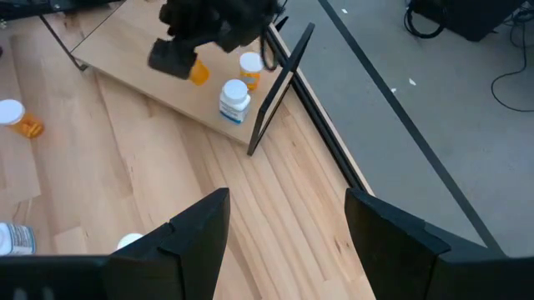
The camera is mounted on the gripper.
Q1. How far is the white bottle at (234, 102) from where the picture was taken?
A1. 455 mm

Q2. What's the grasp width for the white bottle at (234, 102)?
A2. 52 mm

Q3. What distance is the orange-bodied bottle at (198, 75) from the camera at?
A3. 511 mm

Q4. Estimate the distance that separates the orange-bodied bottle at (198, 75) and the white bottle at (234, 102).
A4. 112 mm

